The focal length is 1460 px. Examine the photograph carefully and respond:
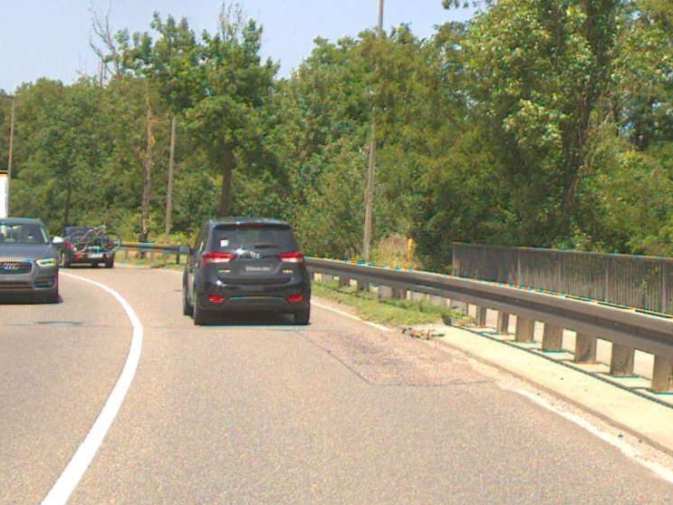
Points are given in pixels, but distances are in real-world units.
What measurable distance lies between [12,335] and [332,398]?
8.11 m

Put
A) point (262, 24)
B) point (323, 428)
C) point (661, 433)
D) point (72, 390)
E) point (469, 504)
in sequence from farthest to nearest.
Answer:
point (262, 24) > point (72, 390) > point (323, 428) > point (661, 433) > point (469, 504)

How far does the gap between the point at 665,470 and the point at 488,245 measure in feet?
69.6

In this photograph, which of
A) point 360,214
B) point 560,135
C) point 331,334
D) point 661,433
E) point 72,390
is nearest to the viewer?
point 661,433

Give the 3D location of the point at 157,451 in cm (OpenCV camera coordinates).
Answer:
(-116, 123, 954)

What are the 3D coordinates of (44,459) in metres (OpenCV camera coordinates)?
(-1.85, 1.24, 9.38)

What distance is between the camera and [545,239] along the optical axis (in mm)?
28786

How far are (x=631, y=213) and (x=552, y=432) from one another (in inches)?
959

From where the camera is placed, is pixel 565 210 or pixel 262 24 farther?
pixel 262 24

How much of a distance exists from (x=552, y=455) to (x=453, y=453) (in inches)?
26.3

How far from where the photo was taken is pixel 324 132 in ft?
197

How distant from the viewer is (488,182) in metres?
32.9

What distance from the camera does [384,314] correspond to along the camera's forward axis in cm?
2306

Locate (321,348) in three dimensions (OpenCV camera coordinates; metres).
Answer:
(-0.19, 1.11, 17.77)

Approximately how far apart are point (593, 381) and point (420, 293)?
11.0 meters

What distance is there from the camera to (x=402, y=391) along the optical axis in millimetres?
13187

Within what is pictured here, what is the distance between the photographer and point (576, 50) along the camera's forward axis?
26374 mm

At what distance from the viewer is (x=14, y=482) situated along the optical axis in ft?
28.0

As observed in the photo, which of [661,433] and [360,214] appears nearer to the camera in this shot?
[661,433]

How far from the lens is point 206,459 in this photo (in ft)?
30.8

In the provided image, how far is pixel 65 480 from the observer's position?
28.0 ft

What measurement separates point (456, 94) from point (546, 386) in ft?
67.6

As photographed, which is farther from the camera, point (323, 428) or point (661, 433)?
point (323, 428)
